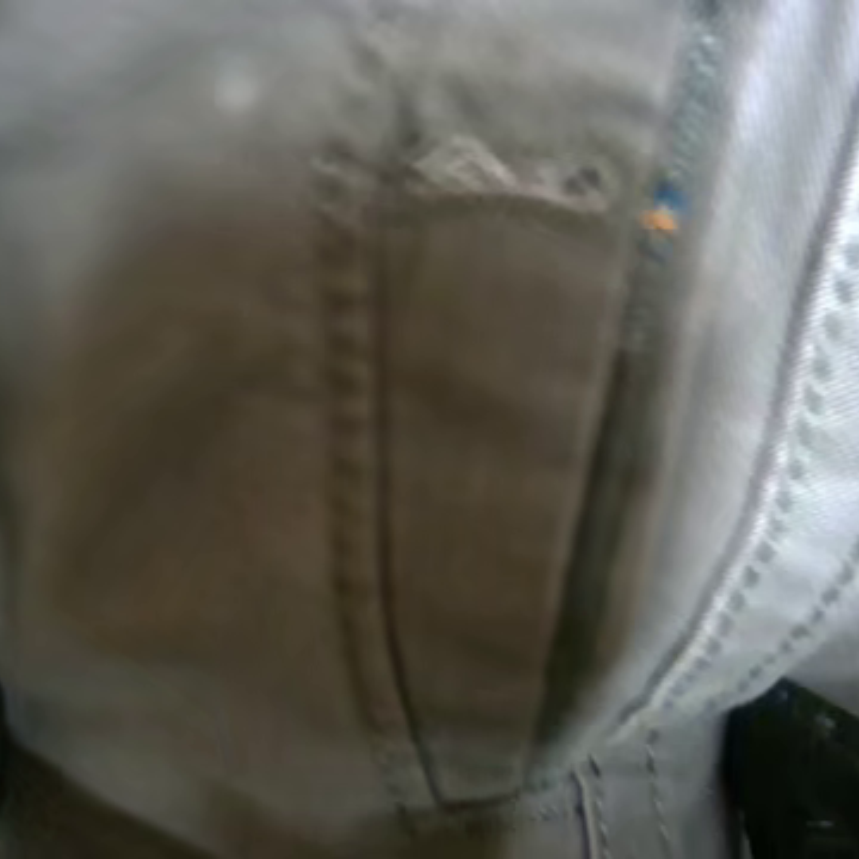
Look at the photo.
What three-part shift, in the hand's frame, reaches the grey cloth located at (120, 289)? (in inches) Say it as you would aloud. Left: one inch, up: two inches, forward: one inch
